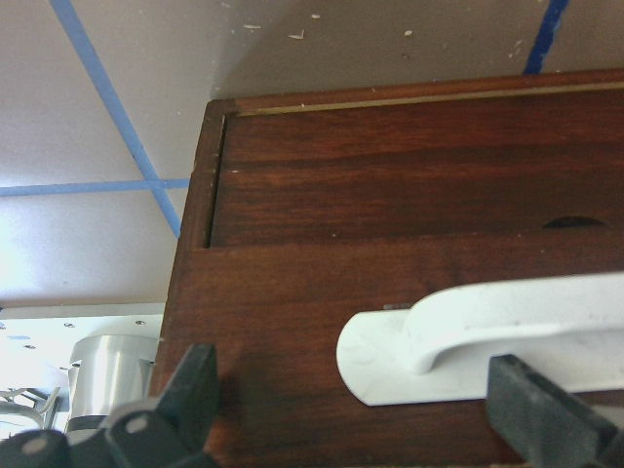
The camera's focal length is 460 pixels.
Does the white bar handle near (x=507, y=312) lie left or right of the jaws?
right

